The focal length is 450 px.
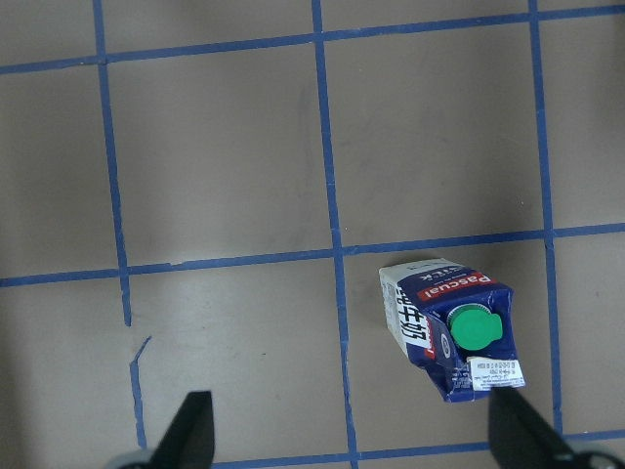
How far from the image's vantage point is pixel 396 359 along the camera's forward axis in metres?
0.524

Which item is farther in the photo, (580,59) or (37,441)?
(37,441)

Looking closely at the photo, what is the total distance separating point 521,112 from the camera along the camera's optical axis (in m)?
0.504

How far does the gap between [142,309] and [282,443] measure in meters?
0.226

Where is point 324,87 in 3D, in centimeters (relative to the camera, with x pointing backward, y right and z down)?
(-50.6, 1.1, -16.4)

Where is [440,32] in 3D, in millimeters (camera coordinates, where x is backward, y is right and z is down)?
(-500, 139, -222)

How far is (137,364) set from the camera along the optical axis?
0.529 metres

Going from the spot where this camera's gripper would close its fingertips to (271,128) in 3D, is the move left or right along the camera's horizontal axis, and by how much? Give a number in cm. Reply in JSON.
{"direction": "left", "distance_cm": 5.9}

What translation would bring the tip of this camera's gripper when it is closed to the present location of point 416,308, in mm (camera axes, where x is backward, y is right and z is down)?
(-211, 72, 3)

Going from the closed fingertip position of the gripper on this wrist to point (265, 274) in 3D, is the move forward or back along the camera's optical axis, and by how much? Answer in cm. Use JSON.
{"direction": "forward", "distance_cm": 36.0}

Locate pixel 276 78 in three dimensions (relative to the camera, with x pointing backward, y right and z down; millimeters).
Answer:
(-506, -42, -174)

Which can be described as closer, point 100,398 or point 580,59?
point 580,59

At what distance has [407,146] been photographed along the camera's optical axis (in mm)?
508

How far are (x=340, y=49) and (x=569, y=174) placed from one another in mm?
292

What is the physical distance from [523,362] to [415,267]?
19.5 centimetres

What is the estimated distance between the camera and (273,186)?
514mm

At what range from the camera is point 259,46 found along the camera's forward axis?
0.504 m

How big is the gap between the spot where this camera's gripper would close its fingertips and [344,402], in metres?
0.393

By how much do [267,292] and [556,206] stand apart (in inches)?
13.41

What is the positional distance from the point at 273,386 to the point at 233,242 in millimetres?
173

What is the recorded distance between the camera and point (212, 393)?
529mm

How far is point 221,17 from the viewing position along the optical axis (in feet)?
1.648

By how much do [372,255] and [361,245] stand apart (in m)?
0.017

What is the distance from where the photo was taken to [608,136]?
504mm
